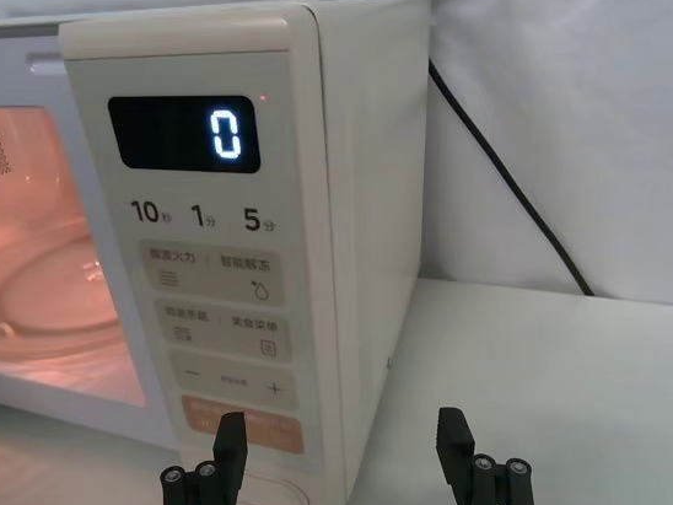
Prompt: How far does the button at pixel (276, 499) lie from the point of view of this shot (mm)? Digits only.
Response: 234

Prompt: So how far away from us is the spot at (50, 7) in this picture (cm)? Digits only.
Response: 47.1

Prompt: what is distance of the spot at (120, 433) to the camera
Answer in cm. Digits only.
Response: 30.1

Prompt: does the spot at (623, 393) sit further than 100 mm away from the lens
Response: Yes.

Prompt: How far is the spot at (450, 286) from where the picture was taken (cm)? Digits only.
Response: 47.9

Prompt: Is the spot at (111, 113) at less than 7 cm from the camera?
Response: No.

